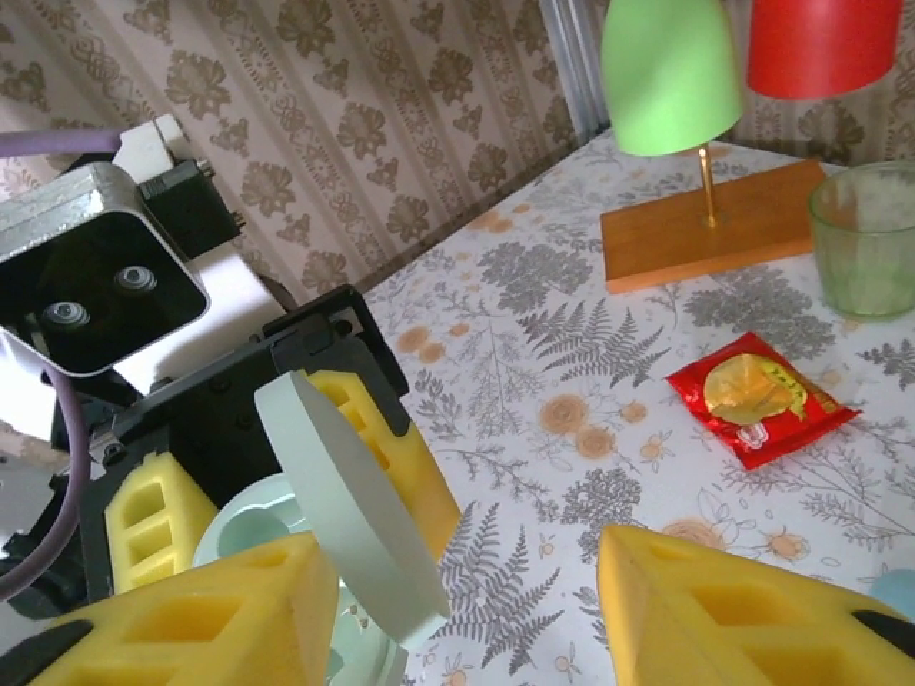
Is 'go left' good advice for getting the gripper to the red packet @ 758,399, judging by the camera view? -> no
To bring the green cup @ 865,236 to the middle of the view, should the viewport pan left or right? -> right
Reading the camera's view from left to right, is the gripper reached before the green cup @ 865,236? -> yes
